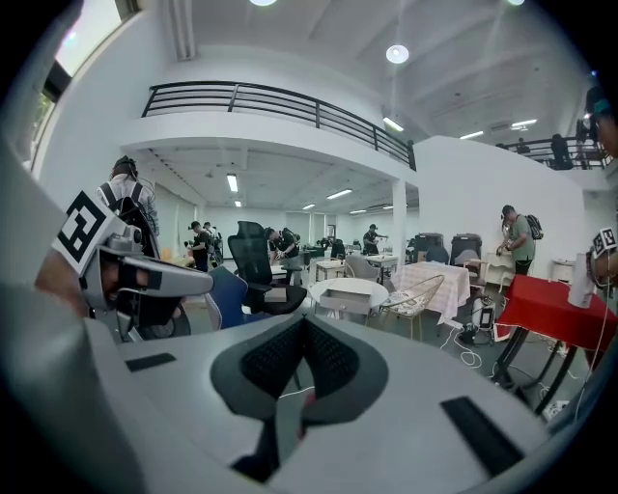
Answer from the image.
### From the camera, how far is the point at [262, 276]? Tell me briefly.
Roughly 1.48m from the viewpoint.

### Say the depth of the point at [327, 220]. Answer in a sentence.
It's roughly 5.57m from the lens.

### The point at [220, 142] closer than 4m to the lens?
Yes.

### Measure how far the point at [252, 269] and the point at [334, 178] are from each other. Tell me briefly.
~3.50m

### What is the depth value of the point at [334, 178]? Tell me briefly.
3.84m.

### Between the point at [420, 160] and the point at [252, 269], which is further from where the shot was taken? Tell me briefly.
Probably the point at [420, 160].

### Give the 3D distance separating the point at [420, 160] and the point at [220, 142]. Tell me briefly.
approx 4.67m

